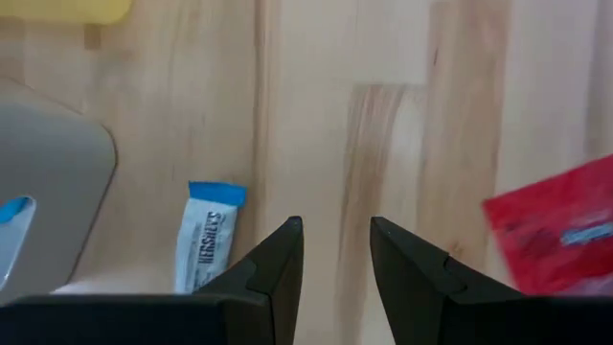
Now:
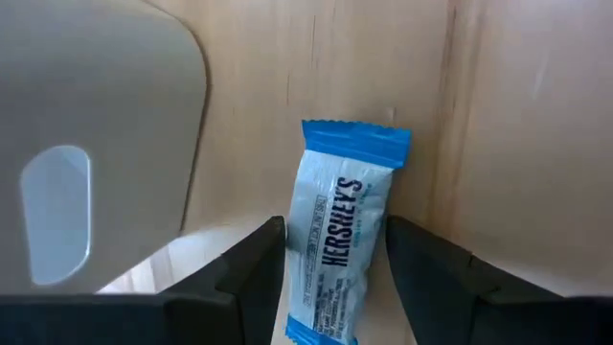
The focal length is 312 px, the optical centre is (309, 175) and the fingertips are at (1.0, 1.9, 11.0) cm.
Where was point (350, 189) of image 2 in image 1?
[214, 218]
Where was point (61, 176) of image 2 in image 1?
out of view
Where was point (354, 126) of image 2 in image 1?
[218, 184]
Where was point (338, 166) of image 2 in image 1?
[209, 205]
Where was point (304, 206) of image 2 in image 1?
[188, 229]
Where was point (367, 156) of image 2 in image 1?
[224, 200]
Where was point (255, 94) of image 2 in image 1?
[150, 170]
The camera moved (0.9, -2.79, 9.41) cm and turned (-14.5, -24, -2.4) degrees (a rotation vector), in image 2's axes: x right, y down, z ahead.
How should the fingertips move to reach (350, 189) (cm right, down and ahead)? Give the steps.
Match in image 1: (214, 218)
Lens distortion: small
Corrected for the turn = (214, 218) rotated by (14.5, 24, 2.4) degrees = (348, 136)
Shift in y = 136 - 189 = -53 px
Pixels from centre = 136 - 175 = -39 px
Depth = (focal length * move down - pixels from centre * move ahead) / shift = (312 * (-2.79) - (-39) * 9.41) / (-53) = (-870.48 - (-366.99)) / (-53) = -503.49 / (-53) = 9.5 cm
Right of the camera = (x - centre x) * depth / focal length = (350 - 309) * 9.5 / 312 = 1.2 cm
Down from the camera = (y - centre y) * depth / focal length = (189 - 175) * 9.5 / 312 = 0.4 cm
From the fingertips = (right, down, depth) - fingertips = (1.2, 0.4, 9.5) - (1.0, 1.9, 11.0) = (0.2, -1.5, -1.5) cm
If I closed now, would that point be between the fingertips? no
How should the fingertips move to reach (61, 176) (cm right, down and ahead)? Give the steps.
Match in image 1: out of view, so can't triangulate
Estimated depth ~ 18.0 cm
Right of the camera ~ -14.5 cm
Down from the camera ~ 0.1 cm
From the fingertips = (right, down, depth) - fingertips = (-14.5, 0.1, 18.0) - (1.0, 1.9, 11.0) = (-15.5, -1.8, 7.0) cm
If I closed now, would that point be between the fingertips? no
